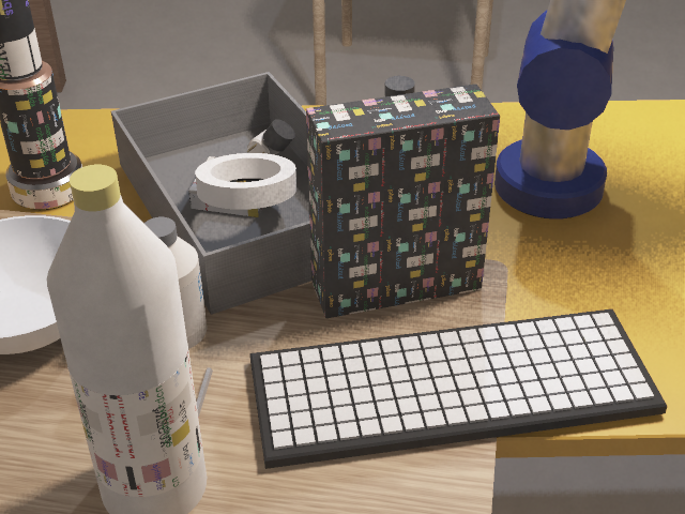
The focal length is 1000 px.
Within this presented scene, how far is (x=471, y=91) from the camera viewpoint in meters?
0.927

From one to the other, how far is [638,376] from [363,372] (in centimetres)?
24.9

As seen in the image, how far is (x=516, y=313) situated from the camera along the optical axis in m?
1.003

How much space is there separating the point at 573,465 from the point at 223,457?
3.110 feet

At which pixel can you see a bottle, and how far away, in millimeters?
(127,352), 683 millimeters

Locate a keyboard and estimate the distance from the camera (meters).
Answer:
(447, 387), 0.899 meters

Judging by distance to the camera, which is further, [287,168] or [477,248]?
[287,168]

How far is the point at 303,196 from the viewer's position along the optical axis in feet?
3.774

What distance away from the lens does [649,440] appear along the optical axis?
0.882 meters

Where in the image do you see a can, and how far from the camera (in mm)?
(33, 126), 1082 mm

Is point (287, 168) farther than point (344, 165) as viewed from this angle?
Yes

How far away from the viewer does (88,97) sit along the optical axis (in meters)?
2.592

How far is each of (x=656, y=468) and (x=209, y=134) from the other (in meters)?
0.941

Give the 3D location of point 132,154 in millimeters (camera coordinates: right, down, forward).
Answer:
(-236, -114, 1122)

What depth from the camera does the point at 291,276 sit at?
1023mm

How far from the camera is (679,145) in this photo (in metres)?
1.238

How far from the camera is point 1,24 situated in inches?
39.72

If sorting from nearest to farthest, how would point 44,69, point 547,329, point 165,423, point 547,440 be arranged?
point 165,423 < point 547,440 < point 547,329 < point 44,69

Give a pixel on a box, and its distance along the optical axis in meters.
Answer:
[399,197], 0.923 meters

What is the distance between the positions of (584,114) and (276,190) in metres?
0.330

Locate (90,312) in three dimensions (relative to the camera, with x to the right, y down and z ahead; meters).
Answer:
(-0.166, 0.036, 0.658)
